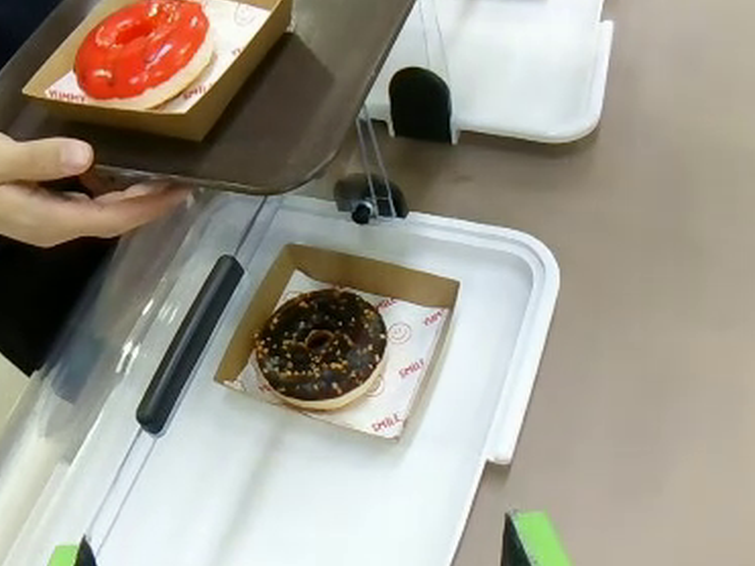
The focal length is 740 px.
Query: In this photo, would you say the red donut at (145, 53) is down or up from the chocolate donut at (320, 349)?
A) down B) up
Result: B
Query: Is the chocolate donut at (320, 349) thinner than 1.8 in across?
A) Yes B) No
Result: B
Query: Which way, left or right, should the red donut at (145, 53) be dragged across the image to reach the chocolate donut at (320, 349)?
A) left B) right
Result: B
